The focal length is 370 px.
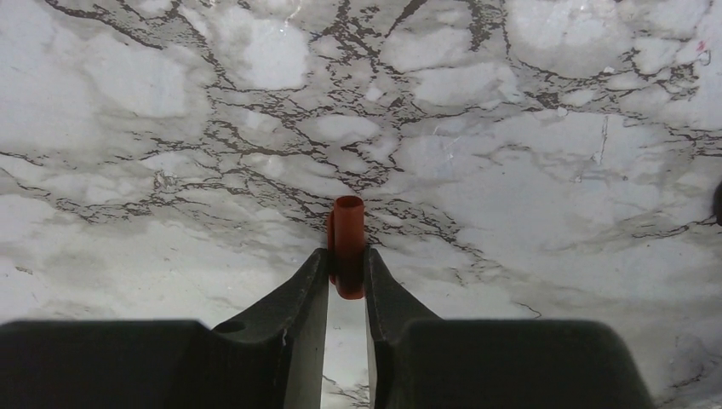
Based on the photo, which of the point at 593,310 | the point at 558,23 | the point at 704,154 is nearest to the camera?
the point at 558,23

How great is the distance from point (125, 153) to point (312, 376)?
101 millimetres

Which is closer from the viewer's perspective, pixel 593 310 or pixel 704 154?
pixel 704 154

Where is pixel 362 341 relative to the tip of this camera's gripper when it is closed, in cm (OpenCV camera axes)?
(0.6, 4.4, 2.5)

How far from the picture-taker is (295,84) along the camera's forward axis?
118 mm

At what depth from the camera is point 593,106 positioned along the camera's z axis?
4.77 inches

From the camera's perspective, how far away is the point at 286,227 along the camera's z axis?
0.144 m

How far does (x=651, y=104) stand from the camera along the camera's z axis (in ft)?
0.397

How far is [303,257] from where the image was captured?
0.494 feet

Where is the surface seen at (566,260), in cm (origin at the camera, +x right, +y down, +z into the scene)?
(8.4, 2.1, 15.2)

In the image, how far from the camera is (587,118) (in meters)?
0.123

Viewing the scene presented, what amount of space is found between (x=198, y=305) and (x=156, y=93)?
3.63 inches

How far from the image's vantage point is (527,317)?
16.7 cm

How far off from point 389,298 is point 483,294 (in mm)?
82

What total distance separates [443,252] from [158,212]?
112mm

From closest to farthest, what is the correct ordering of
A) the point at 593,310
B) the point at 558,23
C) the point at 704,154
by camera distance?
the point at 558,23
the point at 704,154
the point at 593,310

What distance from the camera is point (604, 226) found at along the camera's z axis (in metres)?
0.144

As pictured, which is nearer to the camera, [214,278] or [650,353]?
[214,278]

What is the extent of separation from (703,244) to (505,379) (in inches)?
6.73

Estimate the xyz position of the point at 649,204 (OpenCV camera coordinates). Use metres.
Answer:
(0.108, -0.002, 0.139)

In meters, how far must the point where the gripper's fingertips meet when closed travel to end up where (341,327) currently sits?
0.041

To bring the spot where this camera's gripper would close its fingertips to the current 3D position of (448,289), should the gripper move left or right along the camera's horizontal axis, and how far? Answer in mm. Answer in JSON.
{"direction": "right", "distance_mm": 43}

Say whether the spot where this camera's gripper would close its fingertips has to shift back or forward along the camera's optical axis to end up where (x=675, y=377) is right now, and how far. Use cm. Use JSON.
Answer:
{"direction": "forward", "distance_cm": 3.9}

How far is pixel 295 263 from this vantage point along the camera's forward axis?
0.152 m

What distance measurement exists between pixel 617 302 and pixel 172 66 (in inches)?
7.86

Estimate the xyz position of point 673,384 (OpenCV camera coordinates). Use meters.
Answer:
(0.161, 0.091, 0.190)

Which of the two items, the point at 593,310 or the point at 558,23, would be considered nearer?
the point at 558,23
